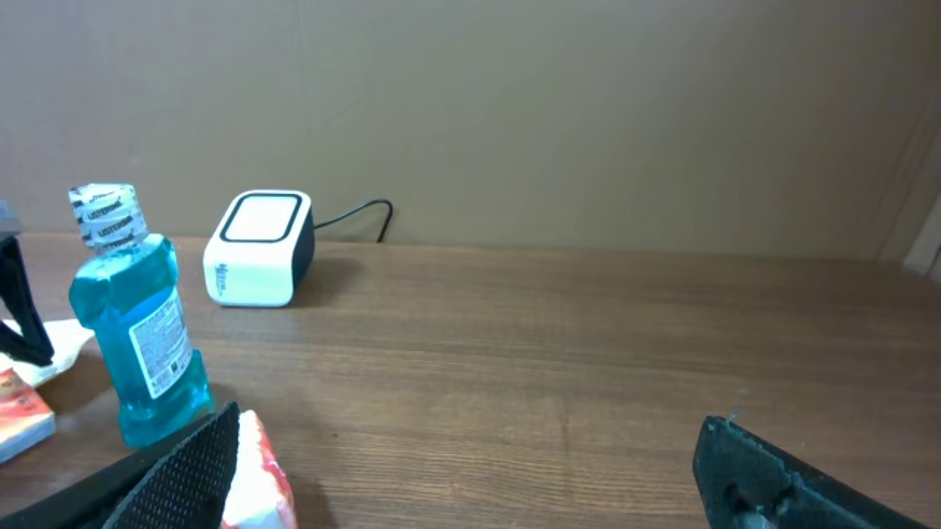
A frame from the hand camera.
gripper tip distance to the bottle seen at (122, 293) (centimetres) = 26.9
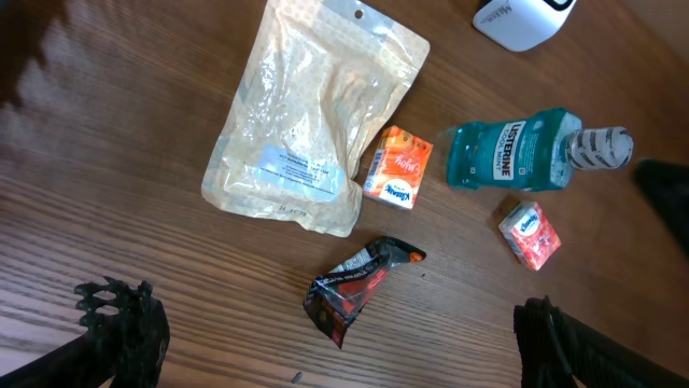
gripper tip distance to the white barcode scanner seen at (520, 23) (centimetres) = 41.9
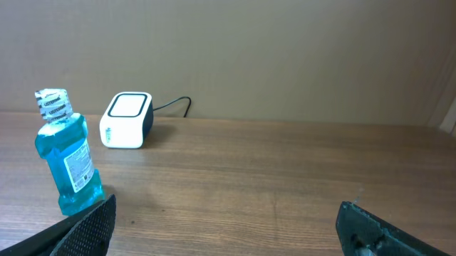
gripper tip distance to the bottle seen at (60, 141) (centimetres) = 26.7
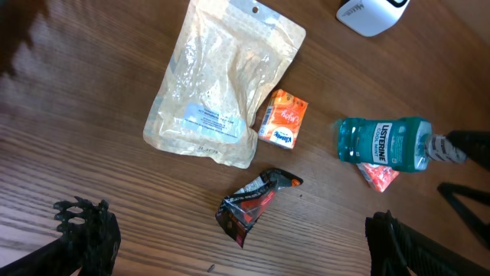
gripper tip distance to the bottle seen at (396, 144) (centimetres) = 31.4
